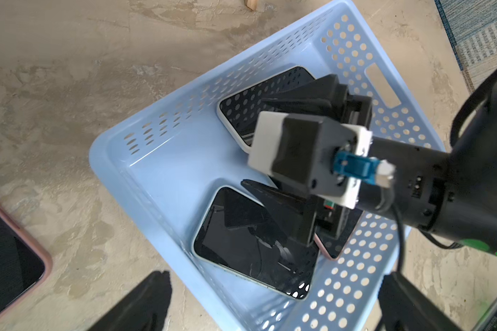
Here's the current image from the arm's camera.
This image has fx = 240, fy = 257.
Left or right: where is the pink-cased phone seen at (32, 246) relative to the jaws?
Left
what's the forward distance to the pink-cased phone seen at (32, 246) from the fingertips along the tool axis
70 mm
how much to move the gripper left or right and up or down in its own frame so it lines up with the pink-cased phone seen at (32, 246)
190 mm left / 59 mm down
